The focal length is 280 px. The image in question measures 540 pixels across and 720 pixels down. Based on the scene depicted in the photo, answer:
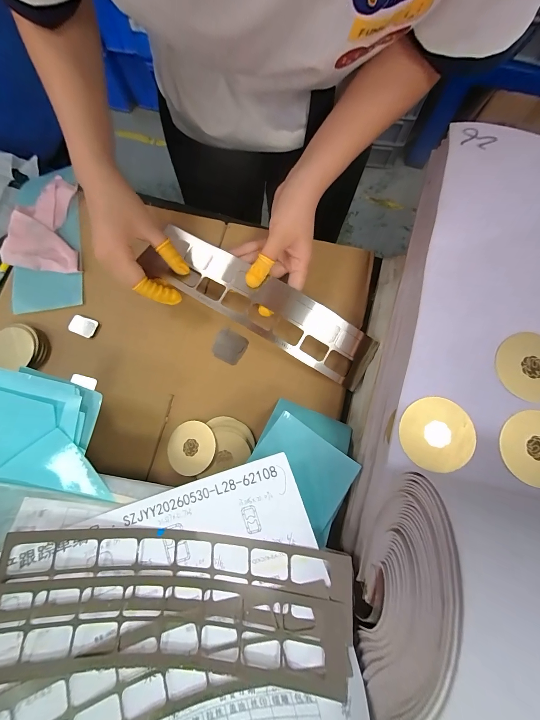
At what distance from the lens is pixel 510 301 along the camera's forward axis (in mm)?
388

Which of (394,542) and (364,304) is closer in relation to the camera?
(394,542)

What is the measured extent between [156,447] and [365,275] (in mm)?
342

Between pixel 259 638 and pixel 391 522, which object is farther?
pixel 259 638

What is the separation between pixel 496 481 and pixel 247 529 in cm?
30.8

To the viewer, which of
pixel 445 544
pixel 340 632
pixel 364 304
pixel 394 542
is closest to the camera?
pixel 445 544

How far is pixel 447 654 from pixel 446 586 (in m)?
0.03

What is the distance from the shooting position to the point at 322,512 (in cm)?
24.8

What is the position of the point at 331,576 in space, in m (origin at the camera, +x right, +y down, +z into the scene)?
(0.048, 0.172, 0.221)

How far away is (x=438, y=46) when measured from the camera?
25.6 cm

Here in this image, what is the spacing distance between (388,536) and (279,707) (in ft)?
0.57

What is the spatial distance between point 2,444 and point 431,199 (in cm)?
50.3

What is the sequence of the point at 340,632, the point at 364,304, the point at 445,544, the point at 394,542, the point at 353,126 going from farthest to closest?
the point at 364,304 > the point at 353,126 > the point at 340,632 > the point at 394,542 > the point at 445,544

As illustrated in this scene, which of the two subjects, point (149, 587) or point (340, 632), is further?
point (149, 587)

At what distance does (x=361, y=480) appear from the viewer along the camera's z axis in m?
0.26

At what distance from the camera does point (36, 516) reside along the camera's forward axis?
0.865 feet

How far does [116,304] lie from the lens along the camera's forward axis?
37.6 centimetres

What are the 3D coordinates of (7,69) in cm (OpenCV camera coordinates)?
(-42.5, -47.1, 46.2)

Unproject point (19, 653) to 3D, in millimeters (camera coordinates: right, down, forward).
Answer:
(-201, 236, 221)

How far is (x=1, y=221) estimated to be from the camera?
410 mm

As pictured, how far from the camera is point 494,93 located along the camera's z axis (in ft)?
3.53

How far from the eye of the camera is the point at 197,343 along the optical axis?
0.37 metres

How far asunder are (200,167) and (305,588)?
25.92 inches
